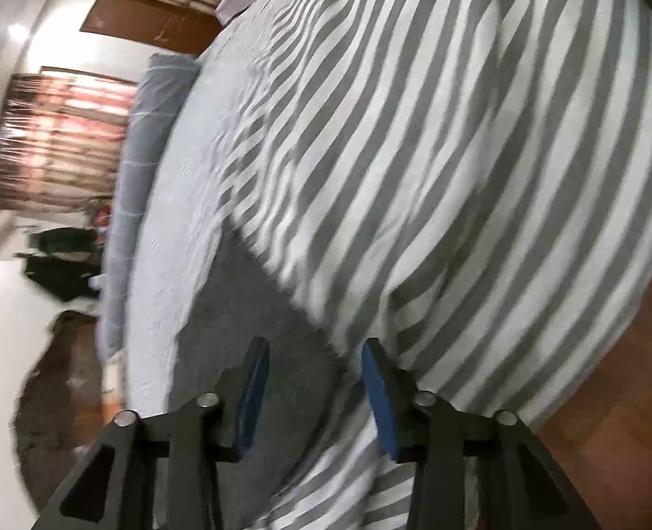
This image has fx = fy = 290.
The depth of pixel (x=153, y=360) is 37.4 centimeters.
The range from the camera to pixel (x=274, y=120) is 16.5 centimeters.
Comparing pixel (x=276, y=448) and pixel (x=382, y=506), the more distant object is pixel (x=276, y=448).
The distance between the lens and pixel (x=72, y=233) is 172.8 centimeters.
